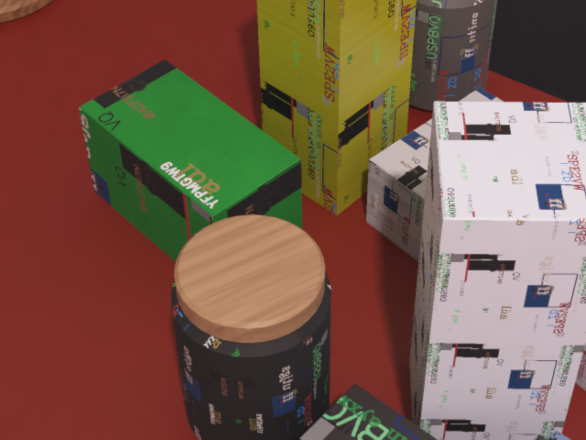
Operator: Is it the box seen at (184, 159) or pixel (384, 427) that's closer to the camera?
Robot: The box seen at (184, 159) and pixel (384, 427) differ in depth, and the closer of them is pixel (384, 427).
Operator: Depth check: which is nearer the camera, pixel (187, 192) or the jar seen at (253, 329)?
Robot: Of pixel (187, 192) and the jar seen at (253, 329), the one in front from the camera's view is the jar seen at (253, 329).
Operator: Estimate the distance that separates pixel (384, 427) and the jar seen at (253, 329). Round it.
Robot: The jar seen at (253, 329) lies at a distance from pixel (384, 427) of about 8 centimeters.
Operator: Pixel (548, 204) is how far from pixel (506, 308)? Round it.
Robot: From pixel (506, 308) to pixel (548, 204) it is 6 centimeters.
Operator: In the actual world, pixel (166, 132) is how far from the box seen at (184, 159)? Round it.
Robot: The estimated distance from the box seen at (184, 159) to pixel (166, 132) is 3 centimeters.
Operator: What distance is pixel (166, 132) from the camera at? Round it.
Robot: Pixel (166, 132) lies at roughly 72 centimeters from the camera.
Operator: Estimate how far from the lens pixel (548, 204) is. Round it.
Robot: The camera sees pixel (548, 204) at a depth of 50 centimeters.
